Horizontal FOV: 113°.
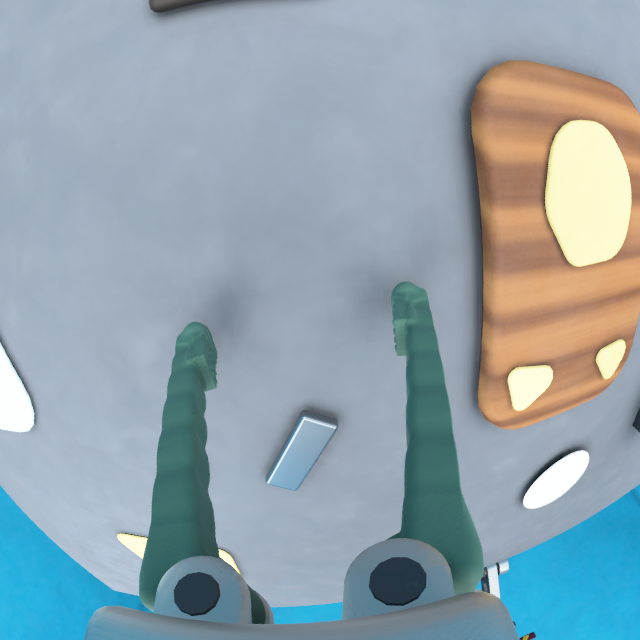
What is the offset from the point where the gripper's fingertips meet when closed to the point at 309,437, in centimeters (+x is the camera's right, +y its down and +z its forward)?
(0.3, 8.0, 4.2)

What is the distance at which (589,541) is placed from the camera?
49.34 inches

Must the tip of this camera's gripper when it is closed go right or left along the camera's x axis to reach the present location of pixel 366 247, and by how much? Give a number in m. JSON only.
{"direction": "right", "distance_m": 0.036}

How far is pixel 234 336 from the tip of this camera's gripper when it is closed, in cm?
4.7

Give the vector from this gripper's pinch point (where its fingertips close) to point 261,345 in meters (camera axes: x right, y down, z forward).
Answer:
(-0.026, 0.015, 0.023)

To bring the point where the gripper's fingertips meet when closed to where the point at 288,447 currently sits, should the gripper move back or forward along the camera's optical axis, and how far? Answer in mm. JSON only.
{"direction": "forward", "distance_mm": 45}

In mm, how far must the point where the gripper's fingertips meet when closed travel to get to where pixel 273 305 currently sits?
24

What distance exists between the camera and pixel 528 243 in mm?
160

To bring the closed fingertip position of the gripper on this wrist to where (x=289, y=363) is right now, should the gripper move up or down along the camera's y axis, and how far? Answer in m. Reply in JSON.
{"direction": "down", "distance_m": 0.026}

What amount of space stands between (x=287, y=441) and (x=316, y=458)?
0.086 ft

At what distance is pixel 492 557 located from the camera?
36.6 cm

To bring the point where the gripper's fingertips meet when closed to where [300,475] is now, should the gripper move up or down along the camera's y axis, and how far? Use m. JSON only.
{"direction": "down", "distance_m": 0.118}

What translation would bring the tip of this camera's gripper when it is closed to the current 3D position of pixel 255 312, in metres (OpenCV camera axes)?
(-0.028, -0.005, 0.015)

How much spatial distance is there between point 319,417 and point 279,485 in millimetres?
76

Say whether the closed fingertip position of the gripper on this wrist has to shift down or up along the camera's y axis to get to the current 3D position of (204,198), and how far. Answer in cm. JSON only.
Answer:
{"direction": "up", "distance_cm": 6.7}

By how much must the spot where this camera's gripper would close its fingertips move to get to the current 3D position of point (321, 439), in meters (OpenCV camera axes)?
(0.011, 0.082, 0.043)

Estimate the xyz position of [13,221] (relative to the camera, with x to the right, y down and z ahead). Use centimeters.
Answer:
(-21.6, -6.9, 15.0)

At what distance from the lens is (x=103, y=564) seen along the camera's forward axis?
0.338 m

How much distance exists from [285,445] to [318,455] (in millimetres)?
25

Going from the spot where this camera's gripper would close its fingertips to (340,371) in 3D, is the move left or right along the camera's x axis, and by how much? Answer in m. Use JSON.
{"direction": "right", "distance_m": 0.023}
